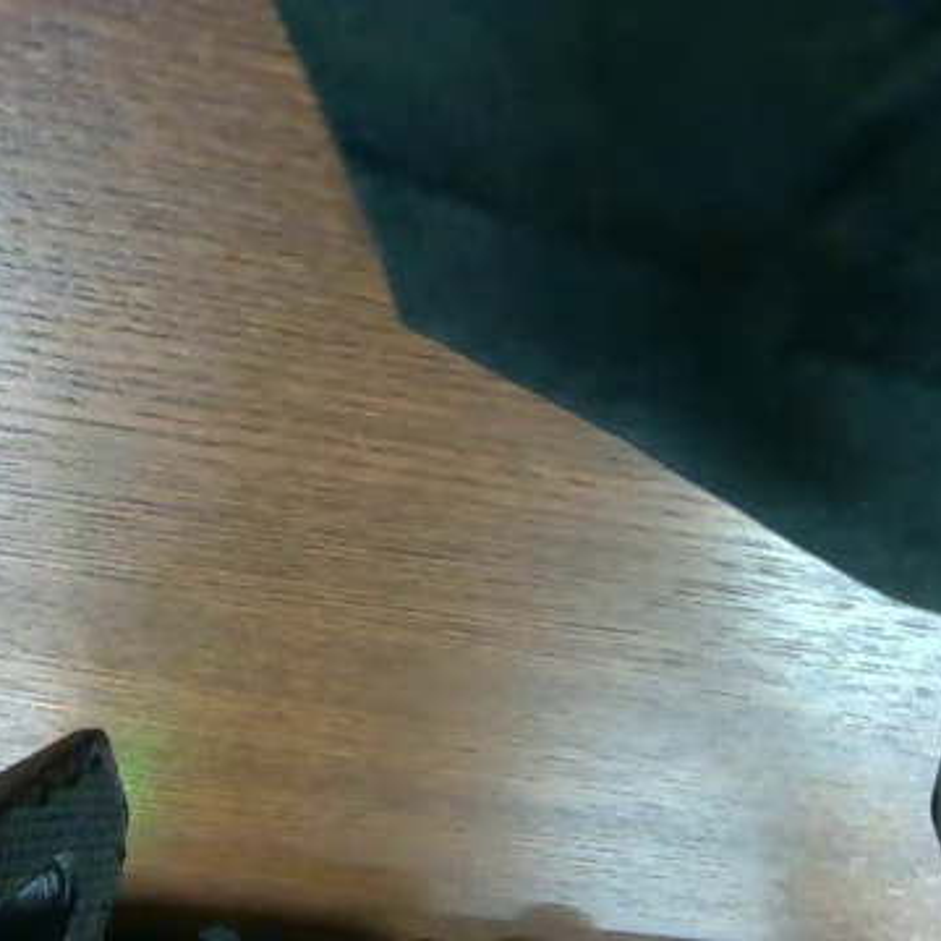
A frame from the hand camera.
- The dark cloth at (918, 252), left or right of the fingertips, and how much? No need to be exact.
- That's 0.05 m to the right.
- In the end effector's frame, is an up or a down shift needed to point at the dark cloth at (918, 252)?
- Move the gripper up.
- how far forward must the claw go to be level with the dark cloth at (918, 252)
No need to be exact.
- Close to 0.05 m.
